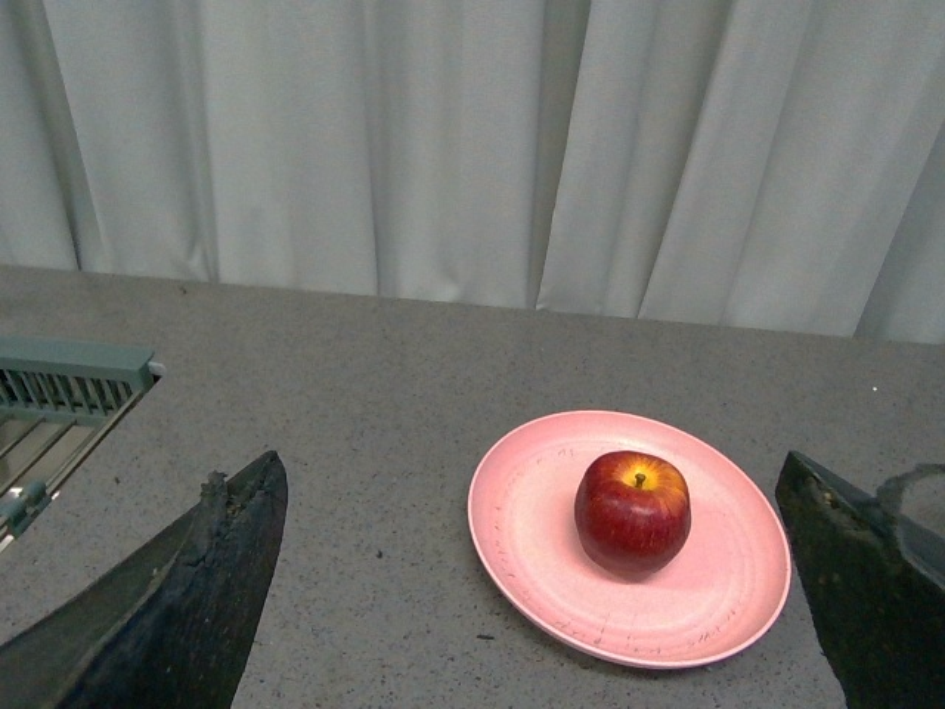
the apple horizontal side vs hand: Right
end effector tip to the plate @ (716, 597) distance: 36.4 cm
the apple vertical offset from gripper line, tool frame: Down by 19.7 cm
the apple depth along approach from fingertips: 20.2 cm
